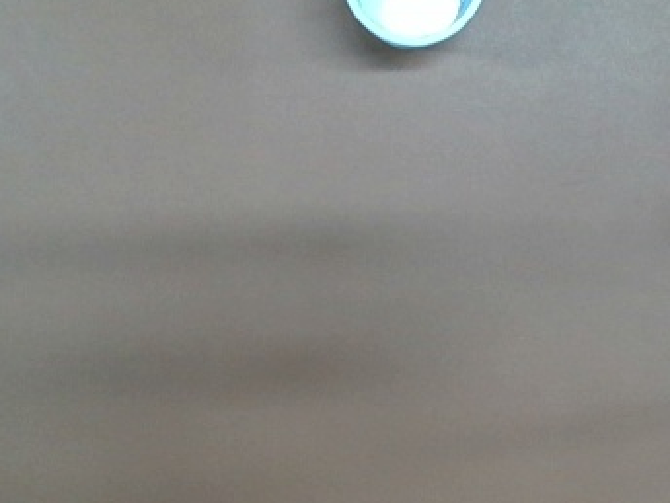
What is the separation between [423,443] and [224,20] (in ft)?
1.207

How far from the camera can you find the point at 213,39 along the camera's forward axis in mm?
581

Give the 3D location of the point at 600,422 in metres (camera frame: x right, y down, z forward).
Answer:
(0.220, 0.141, 0.600)

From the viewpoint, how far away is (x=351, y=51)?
57.2 centimetres

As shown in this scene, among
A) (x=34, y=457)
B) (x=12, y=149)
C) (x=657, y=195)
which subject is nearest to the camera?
(x=657, y=195)

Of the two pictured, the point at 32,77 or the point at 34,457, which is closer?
the point at 32,77

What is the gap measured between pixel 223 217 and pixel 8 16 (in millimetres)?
216

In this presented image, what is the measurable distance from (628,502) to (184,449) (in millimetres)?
381

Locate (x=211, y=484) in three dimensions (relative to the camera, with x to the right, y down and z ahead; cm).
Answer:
(-10.6, 20.1, 64.6)

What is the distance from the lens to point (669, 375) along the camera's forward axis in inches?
23.13

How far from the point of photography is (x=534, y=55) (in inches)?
21.97

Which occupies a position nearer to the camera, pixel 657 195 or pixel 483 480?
pixel 657 195

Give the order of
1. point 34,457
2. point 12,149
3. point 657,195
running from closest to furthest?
point 657,195 → point 12,149 → point 34,457

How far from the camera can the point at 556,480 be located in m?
0.613

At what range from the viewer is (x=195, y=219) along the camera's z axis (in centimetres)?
60.7

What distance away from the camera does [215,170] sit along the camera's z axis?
0.599 m

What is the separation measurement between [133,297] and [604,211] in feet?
1.250

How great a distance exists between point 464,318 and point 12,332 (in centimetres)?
37.2

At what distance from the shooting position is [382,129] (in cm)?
58.0

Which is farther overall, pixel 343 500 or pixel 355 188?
pixel 343 500

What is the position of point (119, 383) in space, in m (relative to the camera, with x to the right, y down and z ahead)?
(-0.179, 0.111, 0.639)

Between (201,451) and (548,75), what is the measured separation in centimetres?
41.4

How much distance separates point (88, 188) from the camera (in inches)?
24.06
